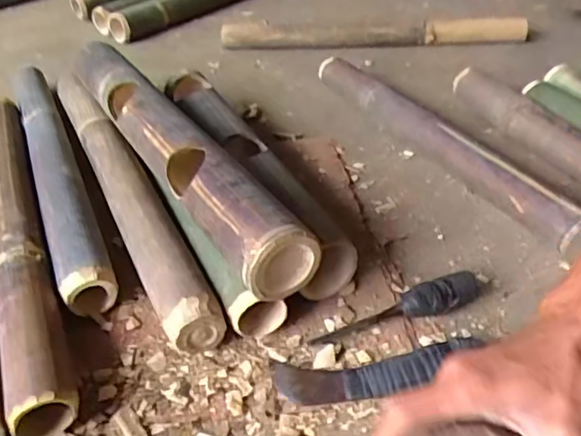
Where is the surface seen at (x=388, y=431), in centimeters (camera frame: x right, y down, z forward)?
(5.3, 11.6, 30.6)

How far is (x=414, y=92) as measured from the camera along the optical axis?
971mm

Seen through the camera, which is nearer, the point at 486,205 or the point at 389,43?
the point at 486,205

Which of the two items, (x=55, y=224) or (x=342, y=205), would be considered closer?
(x=55, y=224)

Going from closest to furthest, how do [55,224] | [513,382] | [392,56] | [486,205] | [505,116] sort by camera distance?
1. [513,382]
2. [55,224]
3. [486,205]
4. [505,116]
5. [392,56]

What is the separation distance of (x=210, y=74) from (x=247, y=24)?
0.182 meters

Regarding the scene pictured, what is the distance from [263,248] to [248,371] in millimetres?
142

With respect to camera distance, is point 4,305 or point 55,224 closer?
point 4,305

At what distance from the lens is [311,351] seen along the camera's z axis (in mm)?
570

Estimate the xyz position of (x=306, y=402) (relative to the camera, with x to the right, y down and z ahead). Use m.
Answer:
(0.014, 0.171, 0.523)

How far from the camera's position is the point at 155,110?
0.686 m

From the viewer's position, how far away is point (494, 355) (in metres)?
0.319

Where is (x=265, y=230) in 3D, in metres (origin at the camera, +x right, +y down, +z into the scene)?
(-0.022, 0.011, 0.497)

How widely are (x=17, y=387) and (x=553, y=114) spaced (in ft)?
2.431

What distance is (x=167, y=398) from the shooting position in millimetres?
529

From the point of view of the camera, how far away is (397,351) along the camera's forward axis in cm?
57.5

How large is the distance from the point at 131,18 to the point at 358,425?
1116 mm

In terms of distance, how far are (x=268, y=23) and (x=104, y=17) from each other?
1.247 ft

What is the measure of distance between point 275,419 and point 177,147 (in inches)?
12.02

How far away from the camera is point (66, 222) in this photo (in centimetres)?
65.8

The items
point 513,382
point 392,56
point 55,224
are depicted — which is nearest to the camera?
point 513,382

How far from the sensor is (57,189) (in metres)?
0.715

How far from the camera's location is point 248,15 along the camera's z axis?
4.208ft
